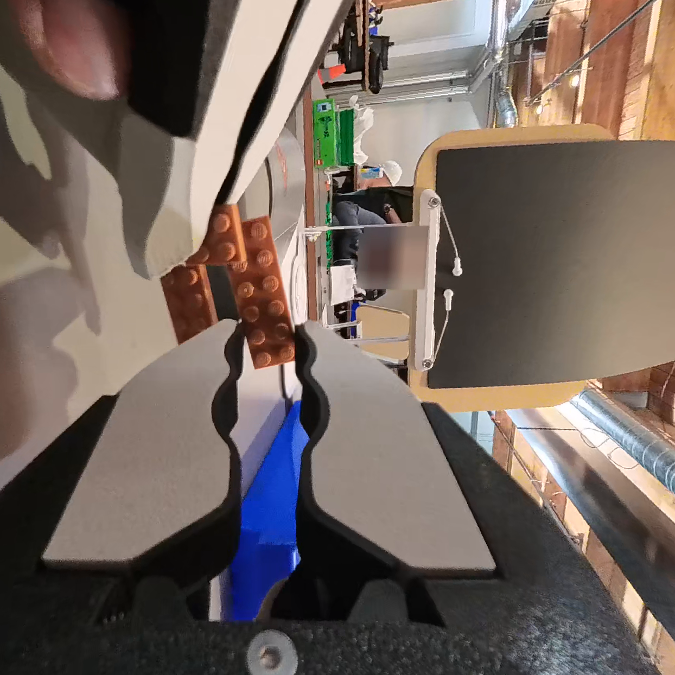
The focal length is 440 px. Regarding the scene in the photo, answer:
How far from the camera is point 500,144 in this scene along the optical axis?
53.3cm

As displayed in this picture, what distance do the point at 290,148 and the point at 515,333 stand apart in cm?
35.5

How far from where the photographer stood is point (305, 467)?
0.08m

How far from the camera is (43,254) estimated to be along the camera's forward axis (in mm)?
120

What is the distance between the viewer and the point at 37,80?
0.293 ft

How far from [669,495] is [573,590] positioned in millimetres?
4089

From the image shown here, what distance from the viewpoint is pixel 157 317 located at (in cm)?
19.0

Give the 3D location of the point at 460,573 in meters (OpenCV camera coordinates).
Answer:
(0.017, 0.034, 0.066)

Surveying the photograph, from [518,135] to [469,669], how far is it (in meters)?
0.58

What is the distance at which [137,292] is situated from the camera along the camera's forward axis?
0.17 m

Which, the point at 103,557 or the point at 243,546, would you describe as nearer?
the point at 103,557

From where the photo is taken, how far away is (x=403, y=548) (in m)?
0.07

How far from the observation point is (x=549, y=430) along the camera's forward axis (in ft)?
15.67

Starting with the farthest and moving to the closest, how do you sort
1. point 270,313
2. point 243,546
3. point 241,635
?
point 243,546 → point 270,313 → point 241,635

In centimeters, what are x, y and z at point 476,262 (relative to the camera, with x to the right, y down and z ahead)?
(15.9, -8.7, 55.8)

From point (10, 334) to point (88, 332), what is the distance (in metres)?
0.03

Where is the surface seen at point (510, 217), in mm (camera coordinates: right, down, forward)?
(195, -138, 553)

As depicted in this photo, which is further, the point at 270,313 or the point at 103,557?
the point at 270,313

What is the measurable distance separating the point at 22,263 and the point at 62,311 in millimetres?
20

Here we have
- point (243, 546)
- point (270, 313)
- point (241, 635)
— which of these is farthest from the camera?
point (243, 546)

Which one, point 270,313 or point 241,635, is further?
point 270,313

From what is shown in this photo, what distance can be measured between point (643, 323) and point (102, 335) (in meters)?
0.70

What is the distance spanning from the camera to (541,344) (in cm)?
60.1
